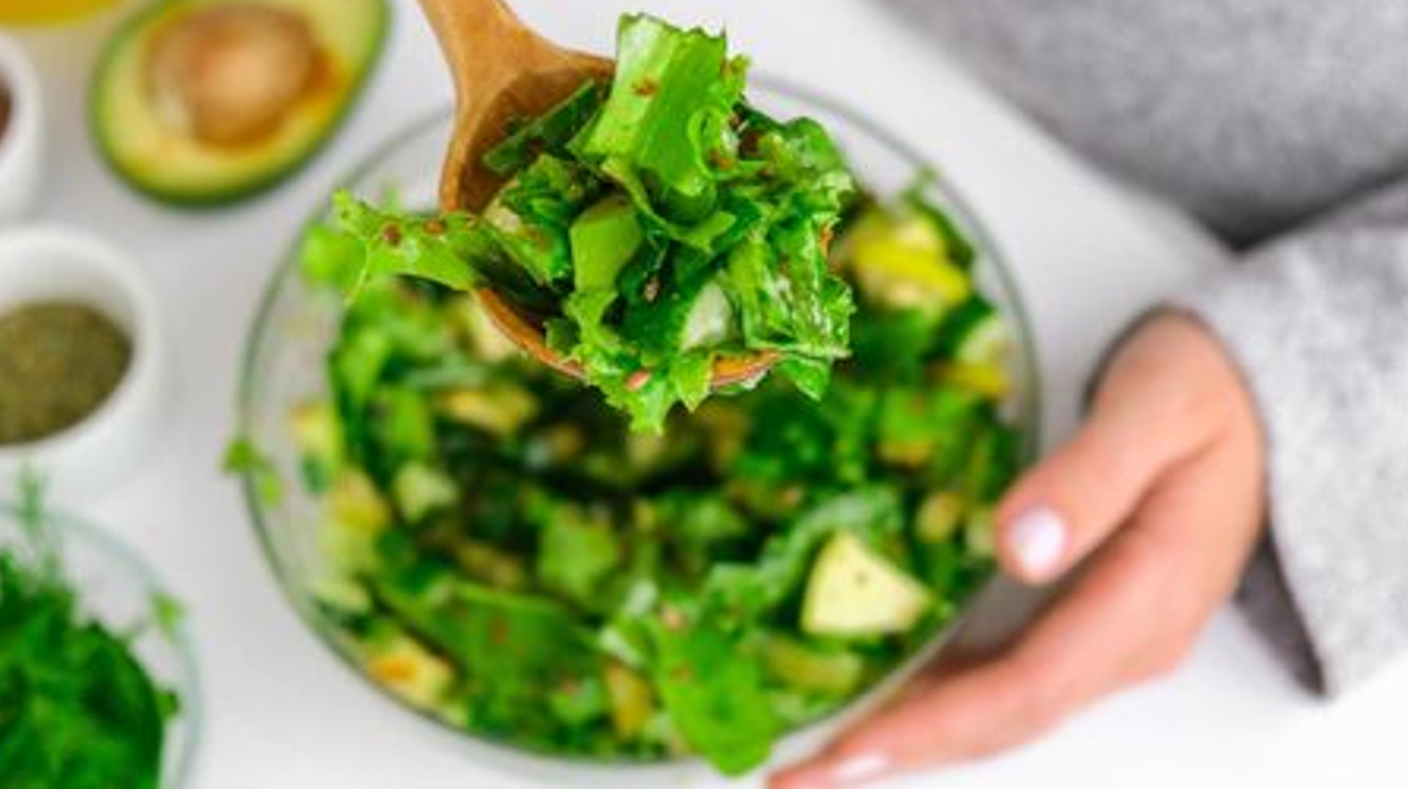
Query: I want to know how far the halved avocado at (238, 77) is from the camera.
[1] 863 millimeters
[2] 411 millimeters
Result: 1
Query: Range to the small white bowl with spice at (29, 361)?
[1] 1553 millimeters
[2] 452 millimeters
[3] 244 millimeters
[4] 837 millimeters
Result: 4
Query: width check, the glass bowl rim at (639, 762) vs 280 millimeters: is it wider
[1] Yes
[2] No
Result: 2
